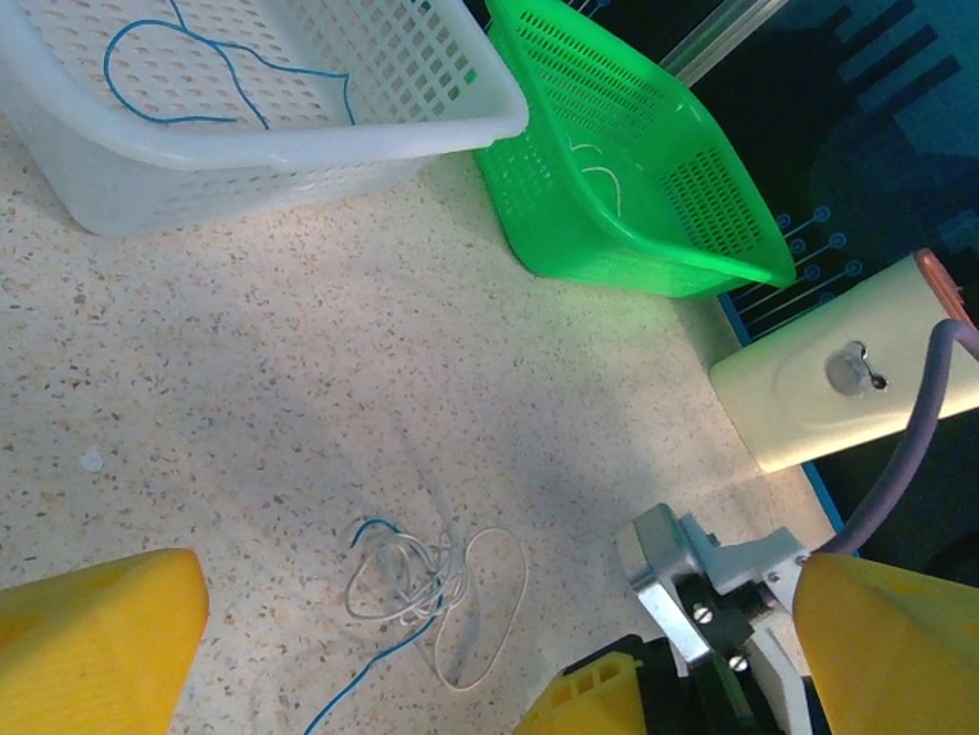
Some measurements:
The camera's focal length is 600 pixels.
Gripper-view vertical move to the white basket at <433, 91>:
up
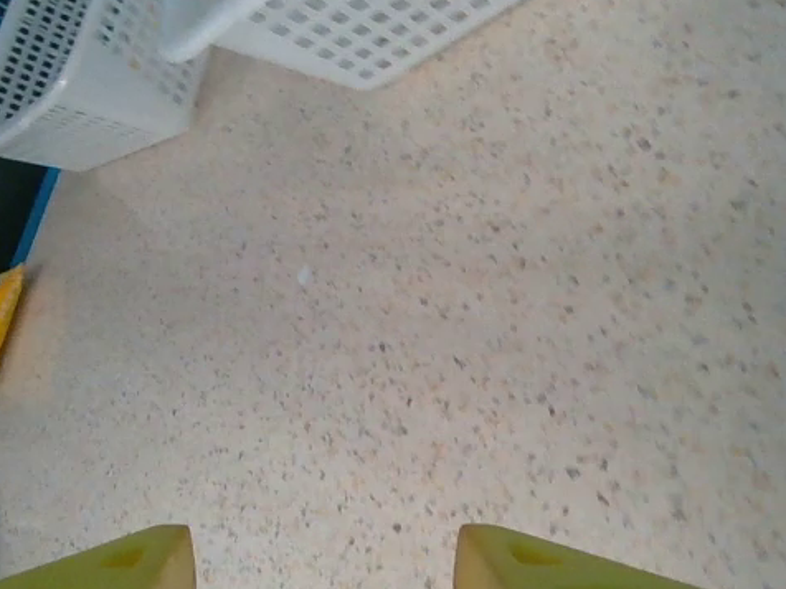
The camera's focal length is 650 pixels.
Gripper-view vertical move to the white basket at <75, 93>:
up
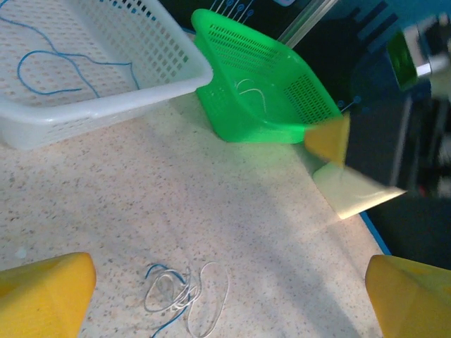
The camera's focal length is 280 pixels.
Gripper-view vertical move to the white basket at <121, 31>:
up
